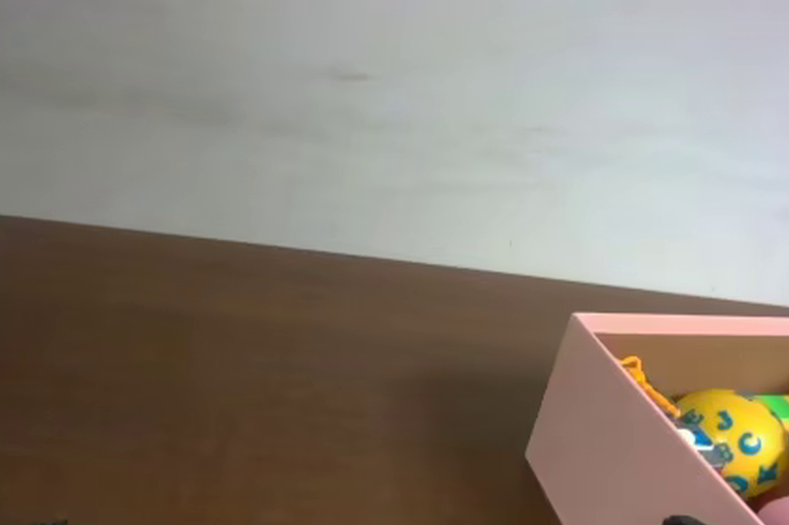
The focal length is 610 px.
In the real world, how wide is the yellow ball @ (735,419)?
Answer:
3.6 cm
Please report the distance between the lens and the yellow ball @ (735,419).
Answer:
33.3 cm
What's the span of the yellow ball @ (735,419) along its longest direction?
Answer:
6.0 cm
